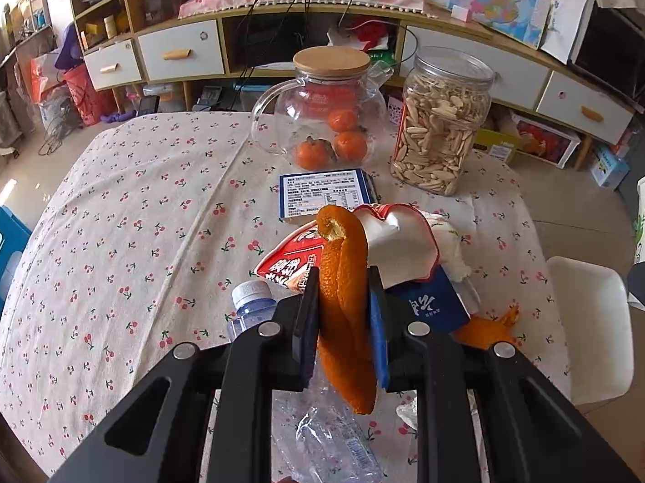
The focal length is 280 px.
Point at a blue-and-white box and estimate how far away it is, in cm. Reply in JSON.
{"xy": [325, 194], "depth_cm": 28.8}
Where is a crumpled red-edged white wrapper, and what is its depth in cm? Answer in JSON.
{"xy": [400, 243], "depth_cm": 18.0}
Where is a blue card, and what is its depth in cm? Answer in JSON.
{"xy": [441, 303], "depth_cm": 19.3}
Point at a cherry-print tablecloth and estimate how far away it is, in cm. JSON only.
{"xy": [122, 225], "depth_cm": 26.2}
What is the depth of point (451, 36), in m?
0.63
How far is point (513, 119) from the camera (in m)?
0.83
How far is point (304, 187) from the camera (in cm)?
29.2
